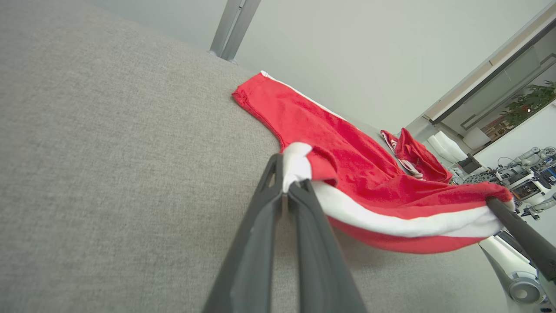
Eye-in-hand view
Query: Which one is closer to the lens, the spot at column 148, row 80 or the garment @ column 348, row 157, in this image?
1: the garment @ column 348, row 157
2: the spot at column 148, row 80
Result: 2: the spot at column 148, row 80
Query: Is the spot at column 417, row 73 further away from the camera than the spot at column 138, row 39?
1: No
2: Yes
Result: 2: Yes
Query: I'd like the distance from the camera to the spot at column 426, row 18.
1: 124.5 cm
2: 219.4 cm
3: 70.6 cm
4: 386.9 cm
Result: 3: 70.6 cm
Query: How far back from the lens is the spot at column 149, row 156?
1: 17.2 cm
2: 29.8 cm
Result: 1: 17.2 cm
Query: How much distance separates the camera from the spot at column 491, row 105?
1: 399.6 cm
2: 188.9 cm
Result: 1: 399.6 cm
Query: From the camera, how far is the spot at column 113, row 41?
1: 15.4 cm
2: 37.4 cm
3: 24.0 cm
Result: 3: 24.0 cm
